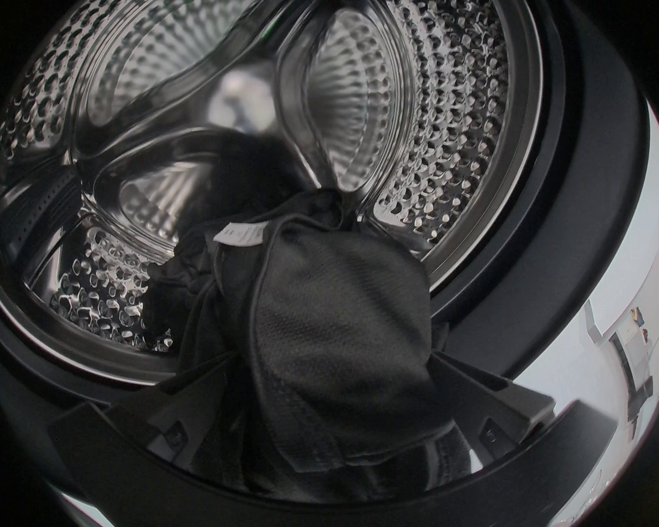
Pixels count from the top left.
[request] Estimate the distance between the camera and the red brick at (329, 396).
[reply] No red brick in view, so I can't say.
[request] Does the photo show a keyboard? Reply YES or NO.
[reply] NO
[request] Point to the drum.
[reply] (440, 124)
